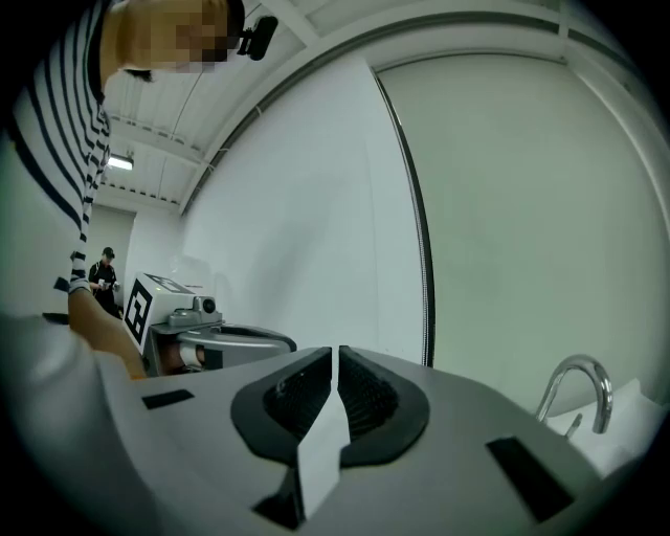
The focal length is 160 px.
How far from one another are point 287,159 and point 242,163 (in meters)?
0.663

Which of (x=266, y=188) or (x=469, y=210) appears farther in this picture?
(x=266, y=188)

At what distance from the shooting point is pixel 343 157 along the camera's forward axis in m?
0.447

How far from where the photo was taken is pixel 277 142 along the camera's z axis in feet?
2.348

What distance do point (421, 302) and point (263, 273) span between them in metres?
0.552

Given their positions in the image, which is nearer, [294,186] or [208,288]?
[294,186]

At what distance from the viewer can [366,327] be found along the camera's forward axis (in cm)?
34.5

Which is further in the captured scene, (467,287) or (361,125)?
(361,125)

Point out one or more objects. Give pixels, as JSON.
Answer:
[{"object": "faucet", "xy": [602, 395]}]

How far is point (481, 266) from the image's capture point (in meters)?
0.340

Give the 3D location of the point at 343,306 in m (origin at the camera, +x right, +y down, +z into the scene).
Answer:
(0.020, 0.095, 0.385)

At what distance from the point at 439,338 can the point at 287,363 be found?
0.457m

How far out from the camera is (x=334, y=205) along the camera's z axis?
442 millimetres

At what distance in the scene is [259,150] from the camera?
2.767 ft

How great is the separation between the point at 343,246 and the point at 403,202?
18.0 centimetres

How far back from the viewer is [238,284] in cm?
70.8

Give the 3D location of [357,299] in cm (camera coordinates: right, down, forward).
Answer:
(5.1, 7.6, 36.7)

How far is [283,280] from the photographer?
524 mm
